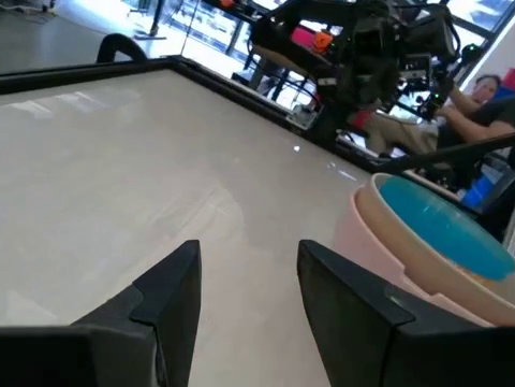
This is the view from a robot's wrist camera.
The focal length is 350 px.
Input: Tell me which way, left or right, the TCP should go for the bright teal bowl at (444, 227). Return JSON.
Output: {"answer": "right"}
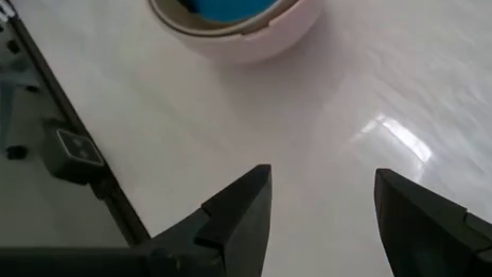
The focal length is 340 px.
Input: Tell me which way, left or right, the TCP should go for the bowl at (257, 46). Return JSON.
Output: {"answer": "left"}
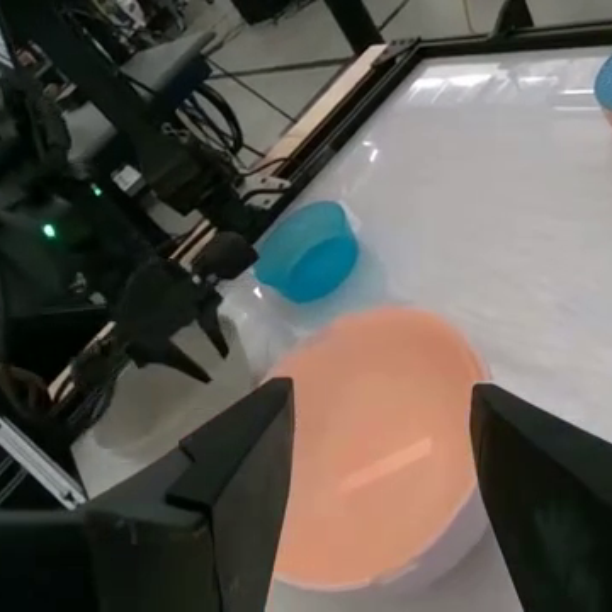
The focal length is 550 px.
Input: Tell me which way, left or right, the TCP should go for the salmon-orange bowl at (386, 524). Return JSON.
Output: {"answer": "right"}
